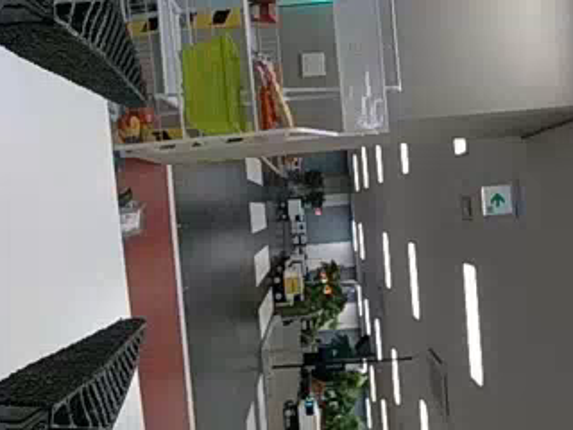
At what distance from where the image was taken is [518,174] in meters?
2.930

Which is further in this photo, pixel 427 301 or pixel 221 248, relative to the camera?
pixel 427 301

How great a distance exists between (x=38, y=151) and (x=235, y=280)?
4.705 m

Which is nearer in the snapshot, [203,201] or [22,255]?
[22,255]

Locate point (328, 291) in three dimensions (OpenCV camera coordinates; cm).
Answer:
(91.2, 163.2, 829.6)

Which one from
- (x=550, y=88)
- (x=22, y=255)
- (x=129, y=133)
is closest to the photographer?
(x=22, y=255)

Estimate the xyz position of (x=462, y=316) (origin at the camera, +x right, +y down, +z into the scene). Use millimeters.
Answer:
(2024, 1161, 4341)

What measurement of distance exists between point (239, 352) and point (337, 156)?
5.587 metres

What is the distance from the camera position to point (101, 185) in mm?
565

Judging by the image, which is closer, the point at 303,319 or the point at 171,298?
the point at 171,298

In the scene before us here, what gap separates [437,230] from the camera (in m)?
4.996

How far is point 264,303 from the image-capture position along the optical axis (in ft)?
23.067

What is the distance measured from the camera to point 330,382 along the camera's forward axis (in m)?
9.246

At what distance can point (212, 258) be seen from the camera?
4.114m

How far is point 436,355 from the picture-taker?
17.830ft

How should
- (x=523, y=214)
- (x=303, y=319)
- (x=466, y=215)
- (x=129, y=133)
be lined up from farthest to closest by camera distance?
(x=303, y=319) > (x=466, y=215) > (x=523, y=214) > (x=129, y=133)

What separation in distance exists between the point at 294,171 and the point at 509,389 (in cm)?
677.6

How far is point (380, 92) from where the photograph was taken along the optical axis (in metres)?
1.641

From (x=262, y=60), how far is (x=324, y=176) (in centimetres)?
779.3

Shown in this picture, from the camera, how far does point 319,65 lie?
2095 mm

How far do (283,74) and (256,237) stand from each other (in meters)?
5.075

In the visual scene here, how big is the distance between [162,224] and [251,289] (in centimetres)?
330.8

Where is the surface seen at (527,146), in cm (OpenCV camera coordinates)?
(178.2, -51.0, 276.5)
